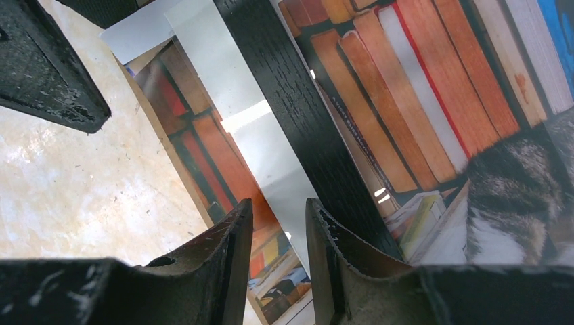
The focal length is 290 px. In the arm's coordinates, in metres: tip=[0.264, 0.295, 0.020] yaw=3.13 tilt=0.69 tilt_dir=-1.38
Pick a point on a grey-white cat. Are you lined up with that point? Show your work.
Grey-white cat: pixel (522, 183)
Where the gripper would land if it went straight down: (281, 201)
Gap right in the image: about 0.112 m
Gap up in the image: about 0.016 m
Image right, in the arm's axes = (cos(yaw), sin(yaw)) = (cos(3.13), sin(3.13)) = (-1.000, 0.012)
Image up, in the arm's axes = (-sin(yaw), cos(yaw)) = (-0.012, -1.000)
Move = gap right * image right + gap up * image up = 0.112 * (-1.000, 0.012) + 0.016 * (-0.012, -1.000) = (-0.112, -0.015) m
Target = tip + move = (0.264, 0.295) + (-0.112, -0.015) = (0.152, 0.280) m
Length of the move = sqrt((-0.112)^2 + (-0.015)^2) = 0.113 m
Lined up (within 0.02 m)? 0.113 >= 0.02, so no
